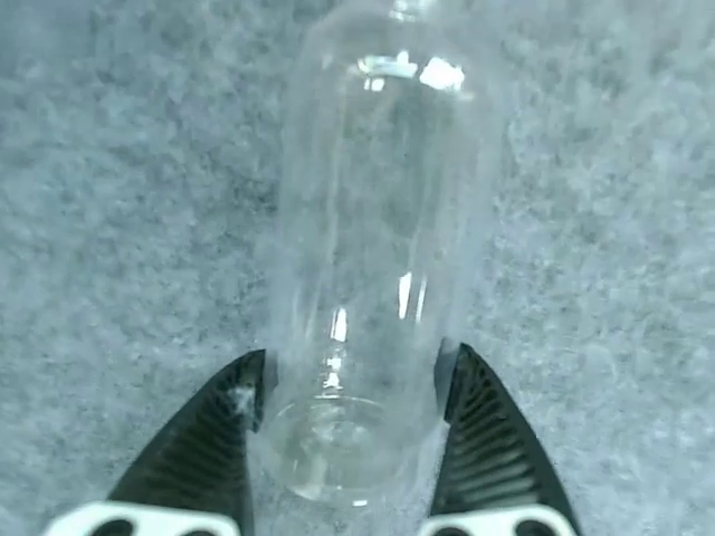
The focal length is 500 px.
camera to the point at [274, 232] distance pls 12.1 centimeters
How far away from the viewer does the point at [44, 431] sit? 13.3 centimeters
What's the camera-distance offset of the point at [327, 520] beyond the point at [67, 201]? 3.0 centimeters
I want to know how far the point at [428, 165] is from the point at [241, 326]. 6.1 centimeters
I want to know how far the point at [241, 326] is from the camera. 12.8 centimeters
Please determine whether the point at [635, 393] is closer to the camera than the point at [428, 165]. no
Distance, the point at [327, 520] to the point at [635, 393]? 9.4 centimeters
